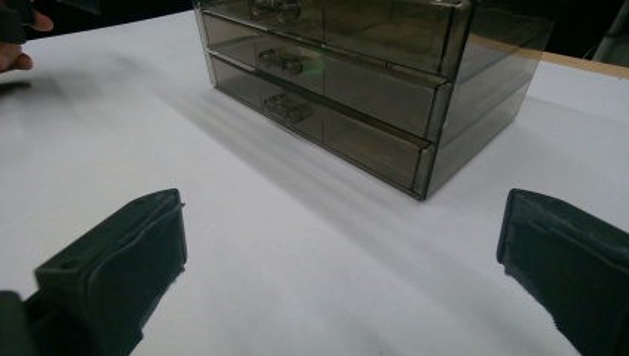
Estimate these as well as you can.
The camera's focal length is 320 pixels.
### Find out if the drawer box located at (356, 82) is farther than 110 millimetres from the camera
Yep.

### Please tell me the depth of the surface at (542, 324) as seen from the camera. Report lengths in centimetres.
It's 12.5 centimetres away.

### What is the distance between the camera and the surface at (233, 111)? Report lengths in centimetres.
I'd estimate 27.5 centimetres.

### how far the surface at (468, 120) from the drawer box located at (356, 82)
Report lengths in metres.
0.063 metres or so.

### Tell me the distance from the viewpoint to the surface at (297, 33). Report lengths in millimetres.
The camera is 196 millimetres from the surface at (297, 33).

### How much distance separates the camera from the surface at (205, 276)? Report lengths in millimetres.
149 millimetres.

